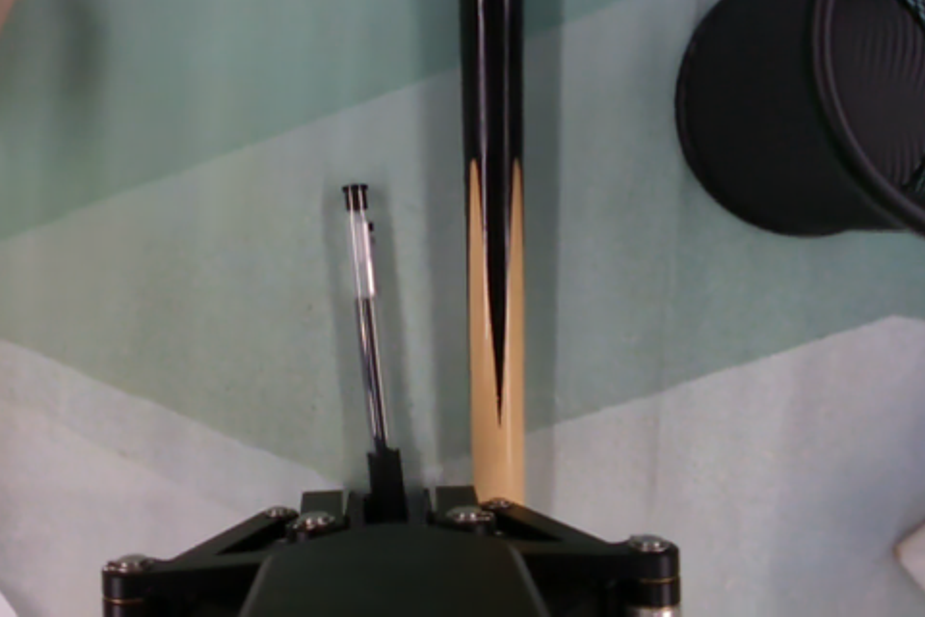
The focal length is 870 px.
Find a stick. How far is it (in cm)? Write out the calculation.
Position in the image: (502, 257)
Opposite edges: (466, 213), (520, 212)
Size in pixels = sqrt((520 - 466)^2 + (213 - 212)^2) = 54 px
Real size ≈ 1.6 cm
Depth = focal length * real size / size in pixels = 870 * 1.6 / 54 = 25.8 cm
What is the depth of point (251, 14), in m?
0.267
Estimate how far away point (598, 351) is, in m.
0.276
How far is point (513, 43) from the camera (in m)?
0.256
